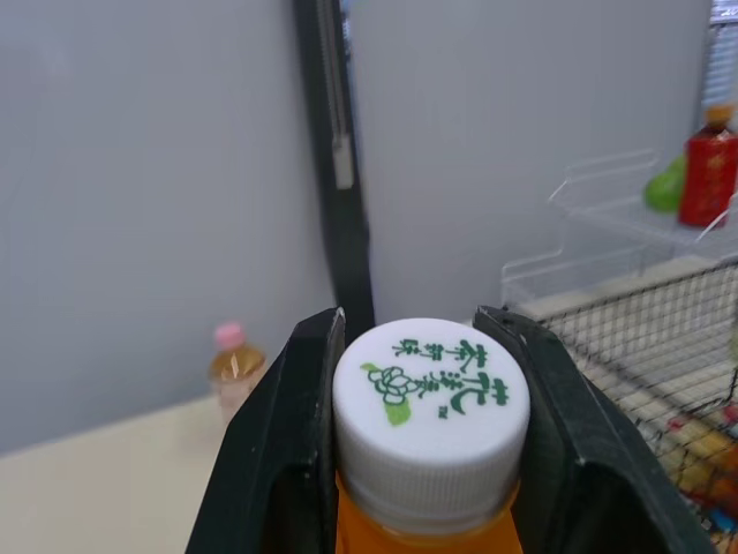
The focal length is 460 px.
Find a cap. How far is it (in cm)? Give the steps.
Pixel: (431, 403)
Opposite edges: (336, 427), (526, 427)
Size in pixels = 526 - 336 = 190 px
Actual size ≈ 2.8 cm
Depth = focal length × actual size / size in pixels = 460 × 2.8 / 190 = 6.8 cm
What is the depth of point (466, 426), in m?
0.064
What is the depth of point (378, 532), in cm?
7.0
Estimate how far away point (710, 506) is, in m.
0.324
